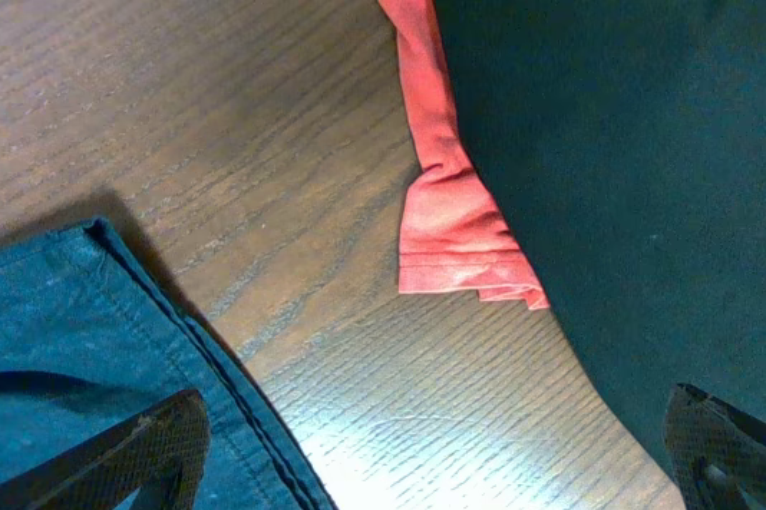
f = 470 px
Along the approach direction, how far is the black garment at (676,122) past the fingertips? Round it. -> 18 cm
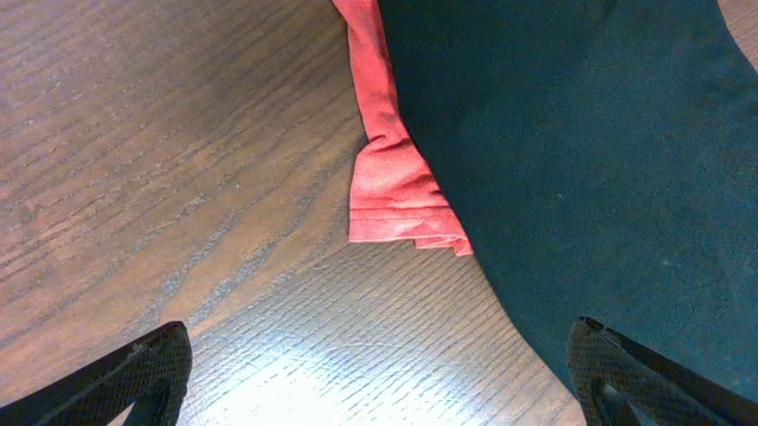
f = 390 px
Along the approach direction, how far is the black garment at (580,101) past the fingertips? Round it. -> 18 cm
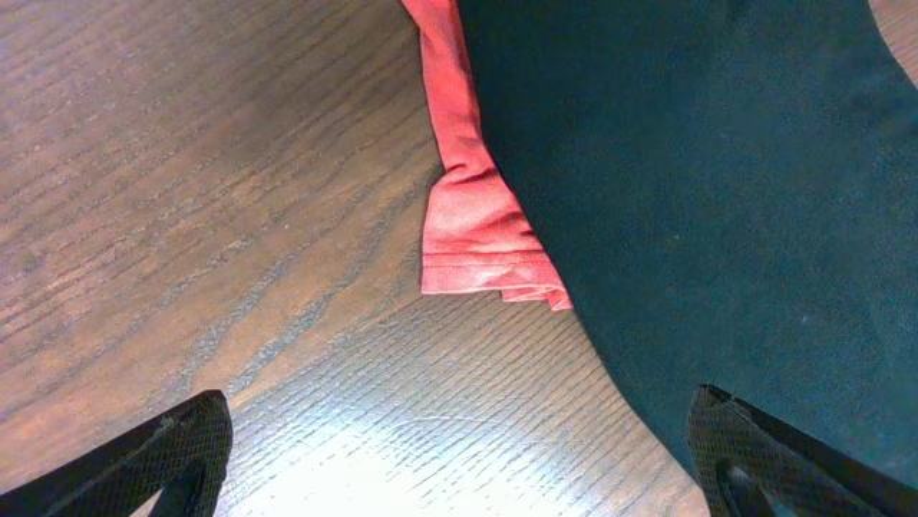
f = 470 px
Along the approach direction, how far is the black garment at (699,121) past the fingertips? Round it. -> 18 cm
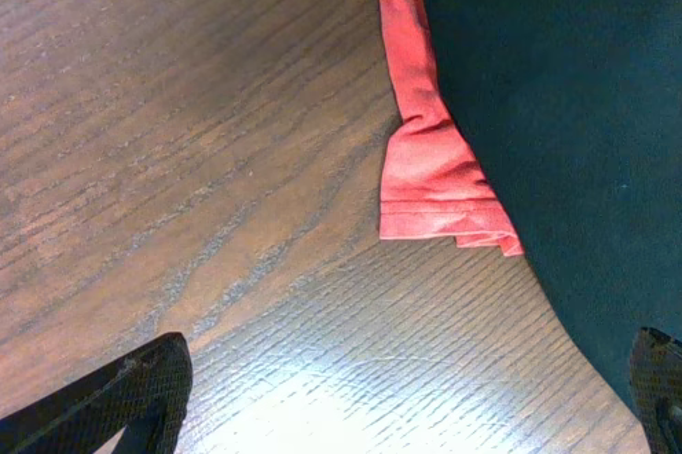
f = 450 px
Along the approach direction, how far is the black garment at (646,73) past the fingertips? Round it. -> 18 cm
